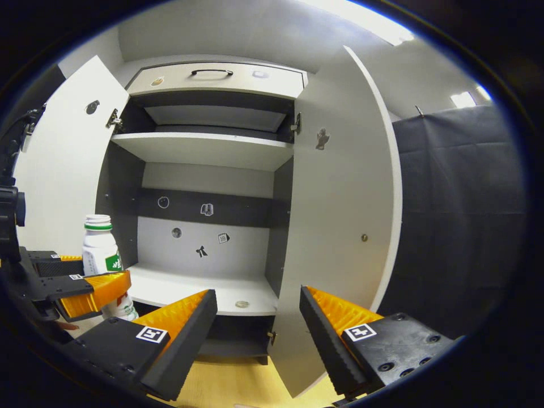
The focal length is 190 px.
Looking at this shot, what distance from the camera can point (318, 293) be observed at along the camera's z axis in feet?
0.412

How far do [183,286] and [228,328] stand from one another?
0.823 feet

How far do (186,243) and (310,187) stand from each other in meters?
0.463

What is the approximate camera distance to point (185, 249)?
0.541 meters

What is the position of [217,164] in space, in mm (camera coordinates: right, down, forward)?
(-176, -149, 566)

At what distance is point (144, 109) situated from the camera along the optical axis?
0.394 meters

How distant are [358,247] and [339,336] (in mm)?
123

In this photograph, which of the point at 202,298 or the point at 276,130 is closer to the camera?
the point at 202,298

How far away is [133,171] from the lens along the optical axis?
0.447 metres

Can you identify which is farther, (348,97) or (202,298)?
(348,97)

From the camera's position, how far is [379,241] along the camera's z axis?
0.145 meters

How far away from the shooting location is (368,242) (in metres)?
0.160

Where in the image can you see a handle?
(211, 71)

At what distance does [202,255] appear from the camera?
55.6 cm

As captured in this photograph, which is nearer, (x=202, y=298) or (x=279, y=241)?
(x=202, y=298)

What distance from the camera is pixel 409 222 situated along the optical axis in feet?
2.514

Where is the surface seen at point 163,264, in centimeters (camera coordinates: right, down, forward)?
(-37.3, 23.9, 51.6)

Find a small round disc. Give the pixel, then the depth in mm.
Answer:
[242,305], 380 mm

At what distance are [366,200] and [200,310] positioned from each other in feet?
0.612
